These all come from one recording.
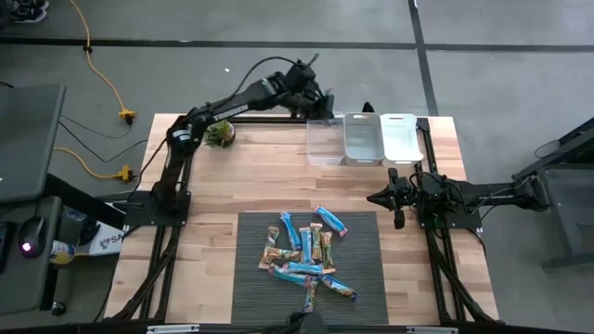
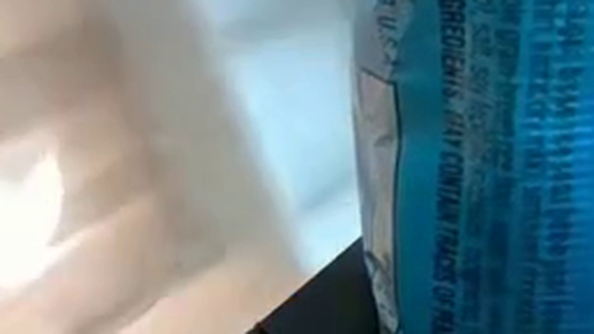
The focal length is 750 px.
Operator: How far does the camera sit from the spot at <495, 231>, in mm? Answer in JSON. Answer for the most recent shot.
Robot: {"result_mm": 68}
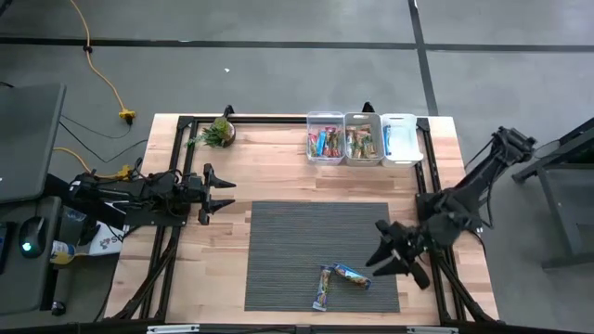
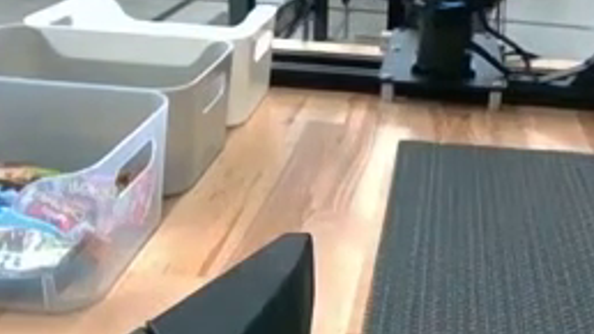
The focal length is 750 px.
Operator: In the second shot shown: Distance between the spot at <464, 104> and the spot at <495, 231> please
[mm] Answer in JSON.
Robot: {"result_mm": 13}
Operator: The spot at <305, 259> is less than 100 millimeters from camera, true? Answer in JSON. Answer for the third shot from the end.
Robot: {"result": false}
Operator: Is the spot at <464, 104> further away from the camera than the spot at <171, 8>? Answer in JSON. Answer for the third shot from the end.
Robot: {"result": false}
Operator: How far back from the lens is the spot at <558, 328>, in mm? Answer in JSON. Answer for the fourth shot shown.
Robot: {"result_mm": 400}
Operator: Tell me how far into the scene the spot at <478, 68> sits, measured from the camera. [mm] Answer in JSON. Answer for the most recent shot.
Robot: {"result_mm": 772}
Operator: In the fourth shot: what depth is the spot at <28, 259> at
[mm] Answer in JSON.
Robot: {"result_mm": 414}
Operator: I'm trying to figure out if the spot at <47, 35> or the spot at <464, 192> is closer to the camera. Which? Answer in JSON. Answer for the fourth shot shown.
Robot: {"result": "spot at <464, 192>"}
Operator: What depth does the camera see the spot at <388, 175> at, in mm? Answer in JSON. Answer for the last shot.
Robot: {"result_mm": 588}
